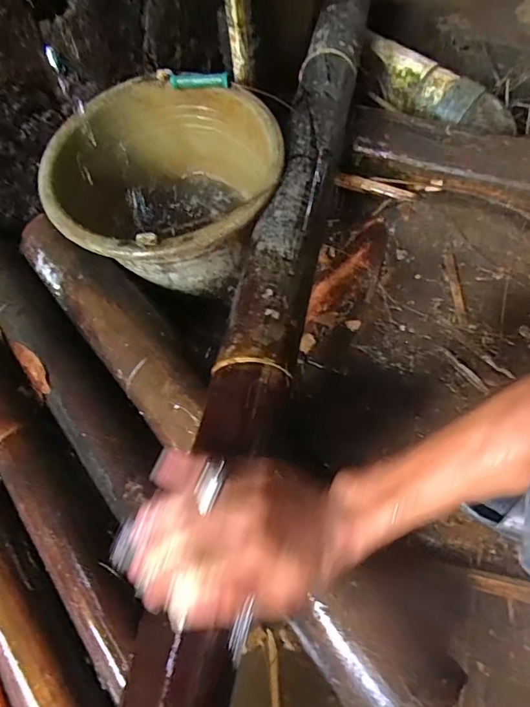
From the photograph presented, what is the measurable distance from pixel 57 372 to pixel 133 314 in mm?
114

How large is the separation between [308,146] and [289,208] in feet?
0.353

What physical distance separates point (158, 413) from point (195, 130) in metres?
0.400

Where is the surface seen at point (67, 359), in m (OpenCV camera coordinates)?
(-0.237, 0.007, 0.585)

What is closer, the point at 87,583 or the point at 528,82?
the point at 87,583

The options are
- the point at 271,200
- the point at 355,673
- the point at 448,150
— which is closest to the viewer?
the point at 355,673

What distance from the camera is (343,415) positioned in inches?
23.03

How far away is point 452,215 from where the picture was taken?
68.0cm

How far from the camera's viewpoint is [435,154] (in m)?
0.707

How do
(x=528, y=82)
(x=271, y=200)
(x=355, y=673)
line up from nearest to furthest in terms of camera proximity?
(x=355, y=673), (x=271, y=200), (x=528, y=82)

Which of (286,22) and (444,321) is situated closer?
(444,321)

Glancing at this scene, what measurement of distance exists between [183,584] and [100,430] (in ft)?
0.852

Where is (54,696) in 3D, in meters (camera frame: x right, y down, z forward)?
(-0.188, 0.308, 0.437)

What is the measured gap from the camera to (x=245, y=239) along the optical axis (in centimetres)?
60.1

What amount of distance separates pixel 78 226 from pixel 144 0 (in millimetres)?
306

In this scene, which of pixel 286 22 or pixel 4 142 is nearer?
pixel 4 142

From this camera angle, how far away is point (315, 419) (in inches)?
22.91

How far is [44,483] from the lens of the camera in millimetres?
509

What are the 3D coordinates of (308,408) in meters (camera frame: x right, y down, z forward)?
(0.053, 0.067, 0.591)

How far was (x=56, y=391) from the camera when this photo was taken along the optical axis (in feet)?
1.871

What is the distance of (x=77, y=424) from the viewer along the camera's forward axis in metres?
0.552

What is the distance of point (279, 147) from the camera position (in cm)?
57.2

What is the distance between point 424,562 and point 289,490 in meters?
0.230
